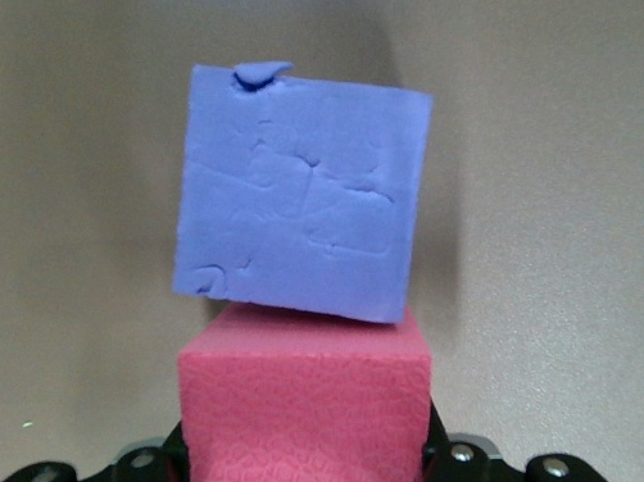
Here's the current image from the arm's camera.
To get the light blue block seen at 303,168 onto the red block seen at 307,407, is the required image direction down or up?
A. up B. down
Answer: B
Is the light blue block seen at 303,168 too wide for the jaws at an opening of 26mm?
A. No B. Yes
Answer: B
